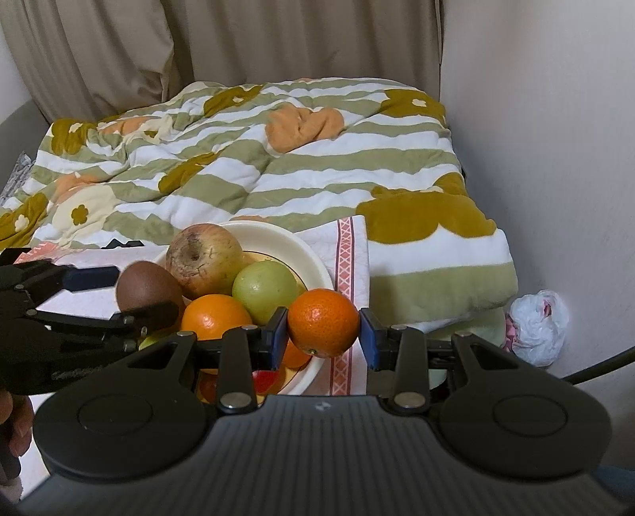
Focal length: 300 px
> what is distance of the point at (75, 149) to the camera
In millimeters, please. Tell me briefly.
Somewhere near 802 millimeters.
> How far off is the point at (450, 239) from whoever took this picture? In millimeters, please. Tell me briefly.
Roughly 394 millimeters from the viewpoint.
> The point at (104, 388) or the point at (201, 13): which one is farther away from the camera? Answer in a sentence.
The more distant is the point at (201, 13).
